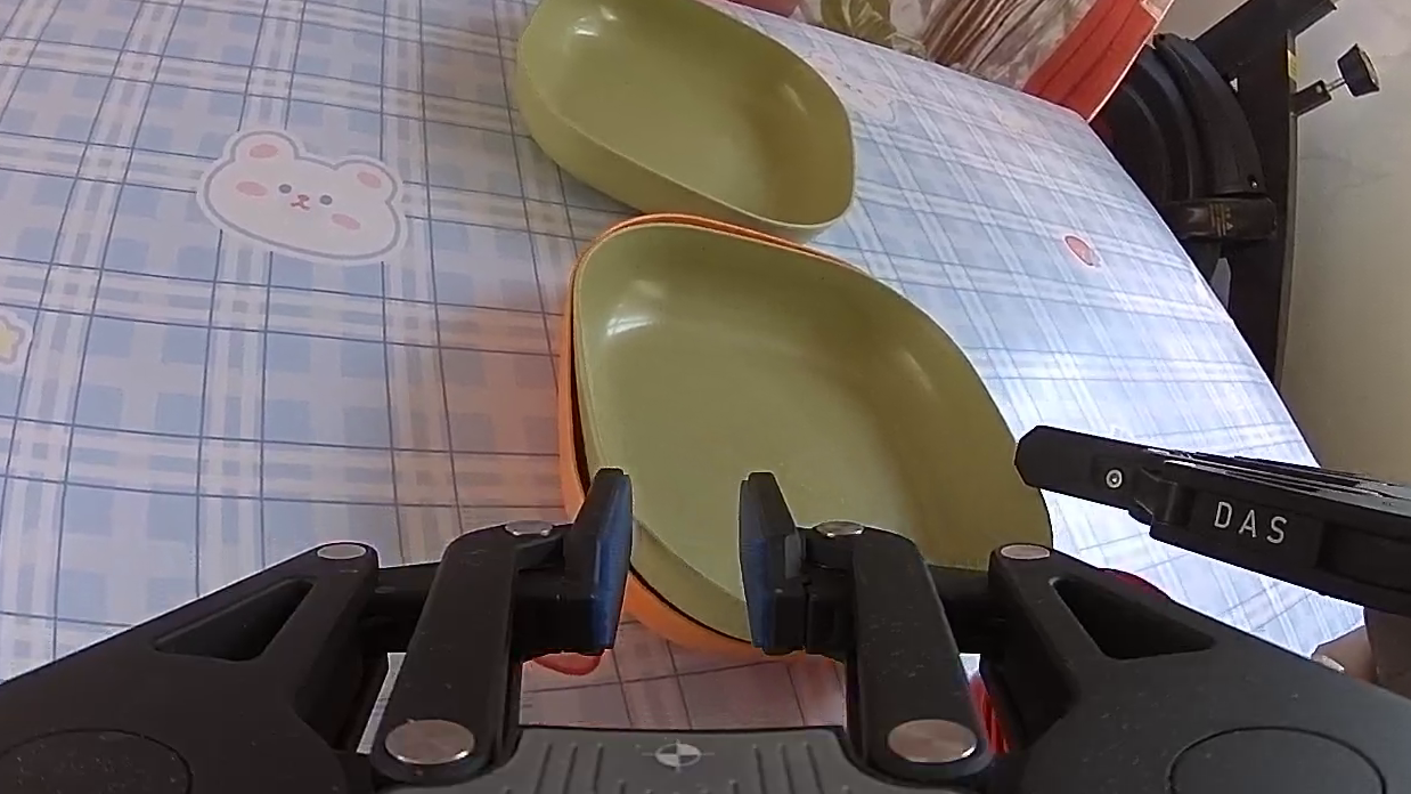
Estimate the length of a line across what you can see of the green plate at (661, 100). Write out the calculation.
True size ≈ 14.7 cm
Opposite edges: (521, 36), (853, 191)
Size in pixels = √((853 − 521)² + (191 − 36)²) = 366 px
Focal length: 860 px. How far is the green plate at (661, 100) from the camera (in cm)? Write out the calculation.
Depth = focal length × true size / size in pixels = 860 × 14.7 / 366 = 34.5 cm
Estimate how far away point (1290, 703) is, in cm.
5.3
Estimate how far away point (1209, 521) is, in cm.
16.2
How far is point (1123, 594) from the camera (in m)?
0.079
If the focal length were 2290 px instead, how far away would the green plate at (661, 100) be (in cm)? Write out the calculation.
Depth = focal length × true size / size in pixels = 2290 × 14.7 / 366 = 92.0 cm
